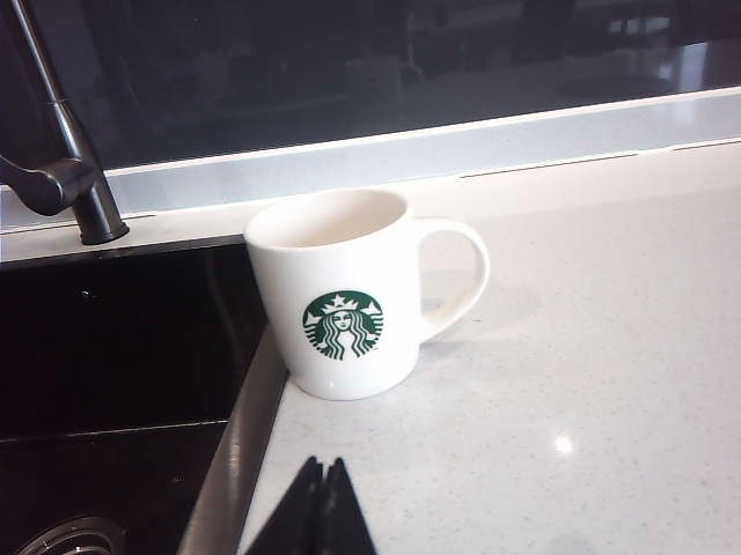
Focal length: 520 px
<question>Set the gripper width for the white mug at (332,253): how wide is it (mm)? No need to be exact.</question>
<answer>119</answer>
<question>Need depth of the faucet at (73,182) from the camera. Report lengths in mm. No need to be exact.</question>
<answer>507</answer>
<question>Camera distance of the white mug at (332,253) (mm)? No need to be exact.</question>
<answer>234</answer>
